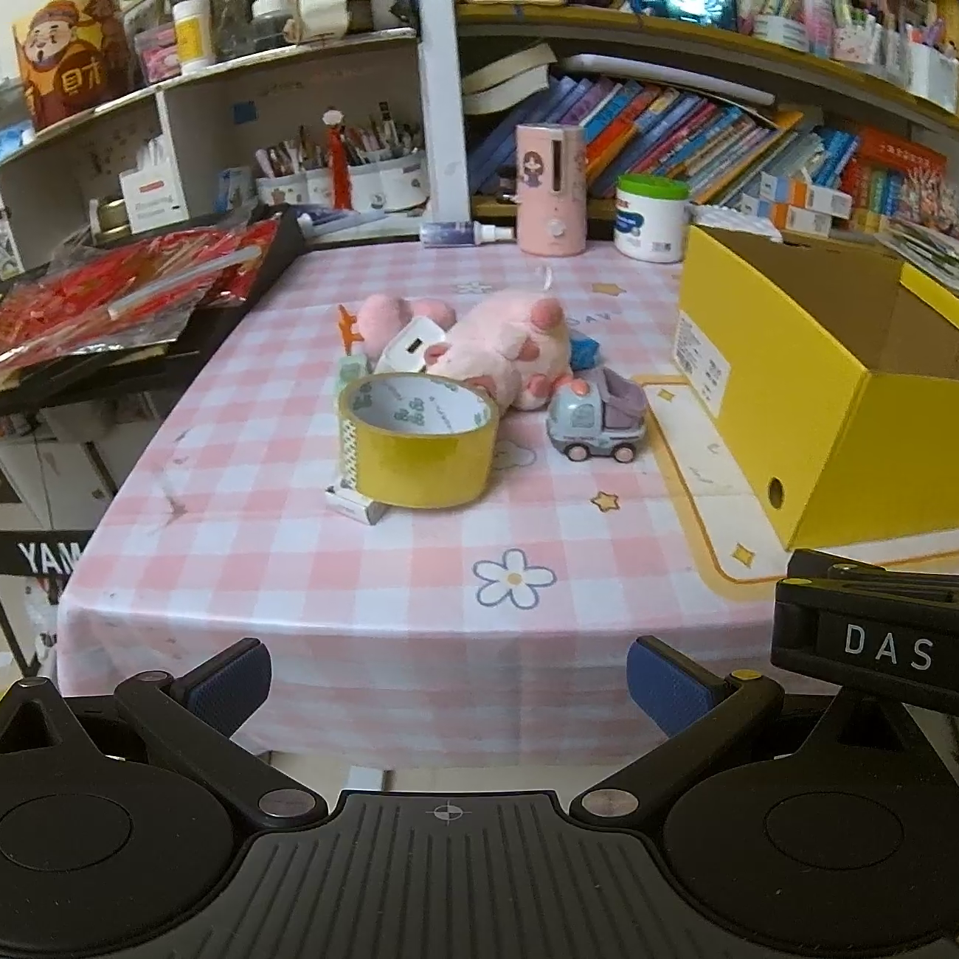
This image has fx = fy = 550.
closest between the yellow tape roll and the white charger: the yellow tape roll
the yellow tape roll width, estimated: 8.3 cm
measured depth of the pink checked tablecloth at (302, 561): 29.2 cm
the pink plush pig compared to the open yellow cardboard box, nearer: the open yellow cardboard box
